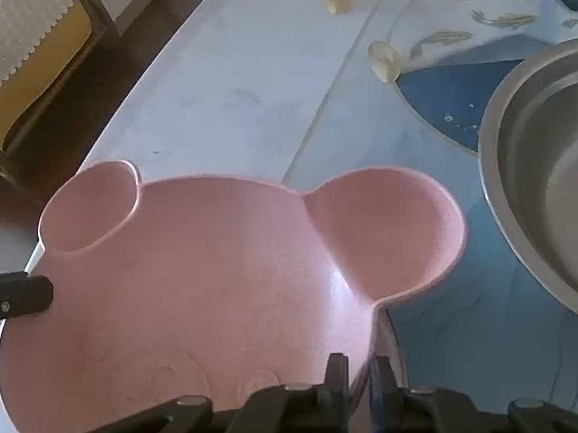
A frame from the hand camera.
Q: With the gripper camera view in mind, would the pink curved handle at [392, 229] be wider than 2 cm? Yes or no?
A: yes
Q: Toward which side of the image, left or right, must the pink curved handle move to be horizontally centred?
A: left
